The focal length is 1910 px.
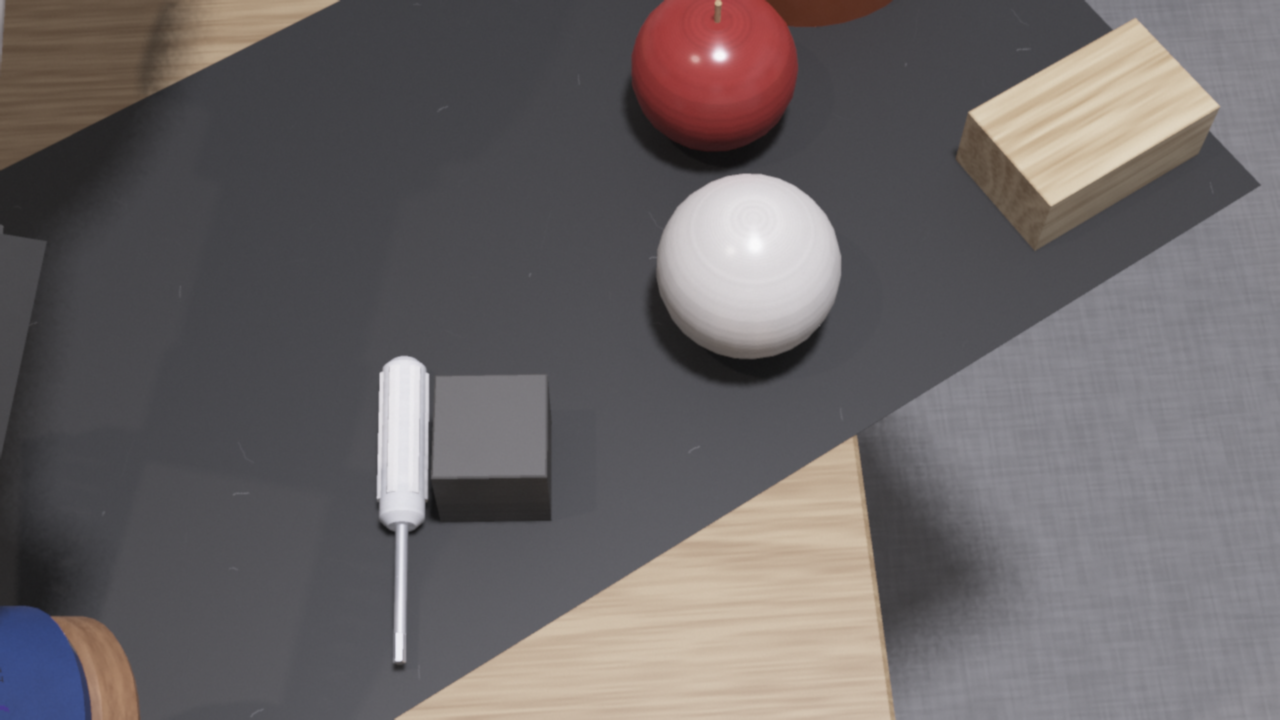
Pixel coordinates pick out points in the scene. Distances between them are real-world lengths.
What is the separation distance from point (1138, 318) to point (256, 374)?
0.892 m

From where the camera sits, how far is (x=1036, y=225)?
72.1 centimetres

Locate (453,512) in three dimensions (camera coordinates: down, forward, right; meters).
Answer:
(0.054, 0.671, -0.066)

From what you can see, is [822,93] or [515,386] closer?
[515,386]

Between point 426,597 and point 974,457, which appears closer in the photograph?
point 426,597

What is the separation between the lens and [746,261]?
0.657 meters

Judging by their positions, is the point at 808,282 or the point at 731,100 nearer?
the point at 808,282

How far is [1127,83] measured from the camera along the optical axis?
2.391 feet

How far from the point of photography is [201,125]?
758 millimetres

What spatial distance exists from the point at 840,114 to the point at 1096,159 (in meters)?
0.105

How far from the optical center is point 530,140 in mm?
756

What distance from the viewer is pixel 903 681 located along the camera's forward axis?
1.303 m

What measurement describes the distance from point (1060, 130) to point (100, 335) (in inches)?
14.51

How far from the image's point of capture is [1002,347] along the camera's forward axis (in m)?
1.422

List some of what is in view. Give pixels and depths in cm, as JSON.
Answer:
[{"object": "ball", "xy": [748, 266], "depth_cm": 65.7}, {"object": "block", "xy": [492, 448], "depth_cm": 65.0}]

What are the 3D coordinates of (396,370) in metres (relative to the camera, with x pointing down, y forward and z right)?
(0.004, 0.689, -0.088)

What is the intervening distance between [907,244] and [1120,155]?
0.086m

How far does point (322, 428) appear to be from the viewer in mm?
697
